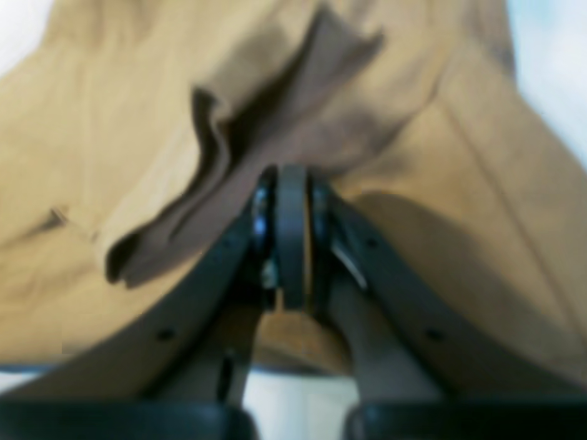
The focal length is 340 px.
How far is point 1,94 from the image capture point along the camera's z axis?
0.315 m

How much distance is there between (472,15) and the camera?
0.123 meters

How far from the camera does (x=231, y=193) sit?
0.501ft

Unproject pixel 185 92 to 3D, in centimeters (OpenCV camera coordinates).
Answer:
(-6.0, -7.1, 19.2)

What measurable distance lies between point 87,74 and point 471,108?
25.8cm

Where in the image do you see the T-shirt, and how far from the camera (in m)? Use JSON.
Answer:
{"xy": [57, 150], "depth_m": 0.255}

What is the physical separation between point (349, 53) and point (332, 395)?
132 mm

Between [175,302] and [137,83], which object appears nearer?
[175,302]

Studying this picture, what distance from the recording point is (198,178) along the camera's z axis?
0.154m

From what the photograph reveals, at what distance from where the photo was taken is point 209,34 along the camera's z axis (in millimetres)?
188

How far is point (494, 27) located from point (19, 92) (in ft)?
1.174

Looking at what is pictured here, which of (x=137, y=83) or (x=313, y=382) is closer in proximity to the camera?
(x=313, y=382)

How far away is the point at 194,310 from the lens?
0.065m

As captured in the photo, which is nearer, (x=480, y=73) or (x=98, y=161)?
(x=480, y=73)

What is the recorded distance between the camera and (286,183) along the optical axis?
98 mm

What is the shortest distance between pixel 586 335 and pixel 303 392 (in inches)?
3.73

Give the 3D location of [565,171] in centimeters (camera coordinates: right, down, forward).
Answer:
(8.3, -1.5, 10.1)

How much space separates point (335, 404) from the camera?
0.417 feet
